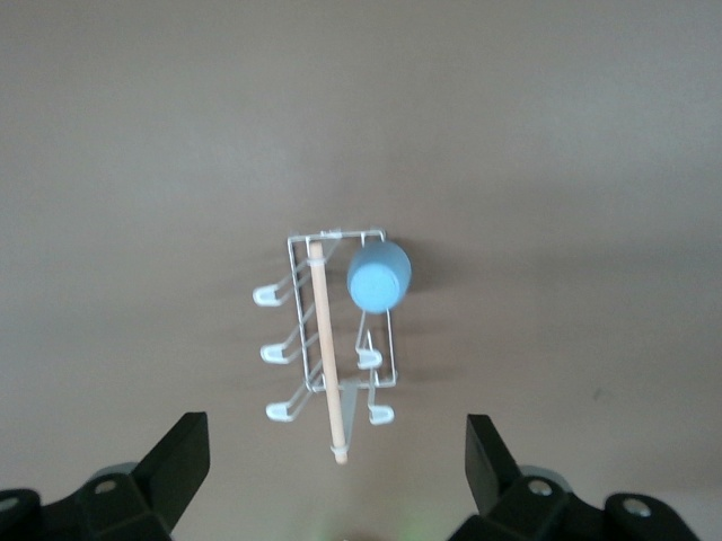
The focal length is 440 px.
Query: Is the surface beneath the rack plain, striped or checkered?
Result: Plain
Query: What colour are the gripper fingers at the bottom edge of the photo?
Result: Black
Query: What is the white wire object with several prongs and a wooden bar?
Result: A drying rack
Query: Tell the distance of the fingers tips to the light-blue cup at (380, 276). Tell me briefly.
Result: The distance separating the light-blue cup at (380, 276) from the fingertips is 297mm.
